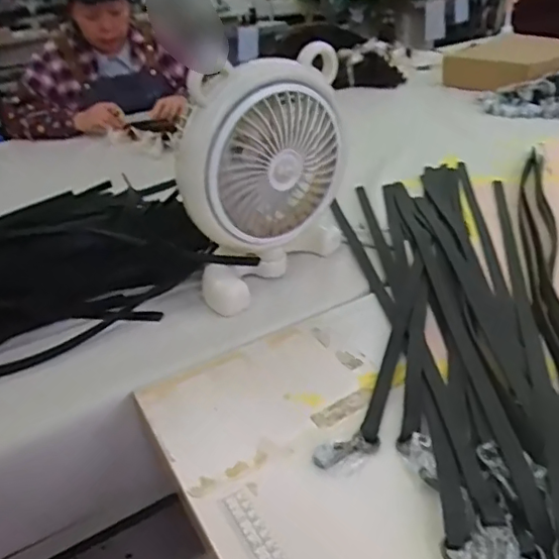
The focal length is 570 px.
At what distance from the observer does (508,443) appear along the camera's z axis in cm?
43.9

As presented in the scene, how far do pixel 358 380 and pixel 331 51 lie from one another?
39.1cm

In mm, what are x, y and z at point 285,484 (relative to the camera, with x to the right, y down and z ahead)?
(4, 162, 452)

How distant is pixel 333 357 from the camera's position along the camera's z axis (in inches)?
23.02

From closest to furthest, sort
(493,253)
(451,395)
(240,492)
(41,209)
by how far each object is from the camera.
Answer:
(240,492) → (451,395) → (493,253) → (41,209)

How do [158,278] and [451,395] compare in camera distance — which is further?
[158,278]

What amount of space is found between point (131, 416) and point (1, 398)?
0.476 feet

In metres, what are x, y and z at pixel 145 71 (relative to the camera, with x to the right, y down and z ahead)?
(-0.408, -0.636, 1.750)

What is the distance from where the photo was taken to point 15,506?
0.563m

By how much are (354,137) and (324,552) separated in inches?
38.76

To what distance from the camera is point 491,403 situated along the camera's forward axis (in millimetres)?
478

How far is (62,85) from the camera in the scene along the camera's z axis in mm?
1648

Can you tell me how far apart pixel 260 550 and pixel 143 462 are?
0.838 ft

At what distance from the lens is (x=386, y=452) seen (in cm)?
46.7

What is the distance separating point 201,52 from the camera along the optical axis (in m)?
2.614

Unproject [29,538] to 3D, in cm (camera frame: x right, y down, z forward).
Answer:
(-25.7, 26.6, 58.9)

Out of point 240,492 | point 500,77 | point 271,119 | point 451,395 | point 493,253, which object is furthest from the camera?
point 500,77

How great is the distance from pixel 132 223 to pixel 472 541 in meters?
0.592

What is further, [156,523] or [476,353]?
[156,523]

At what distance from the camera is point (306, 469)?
0.461 meters

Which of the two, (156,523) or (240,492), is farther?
(156,523)

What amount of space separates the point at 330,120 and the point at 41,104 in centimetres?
124.1

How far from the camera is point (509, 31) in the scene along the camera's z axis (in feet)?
5.855
